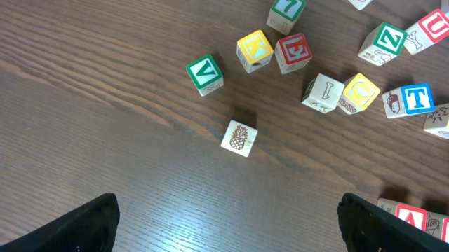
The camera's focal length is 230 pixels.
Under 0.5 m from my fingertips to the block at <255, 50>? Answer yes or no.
yes

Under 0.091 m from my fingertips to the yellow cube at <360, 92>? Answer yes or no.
no

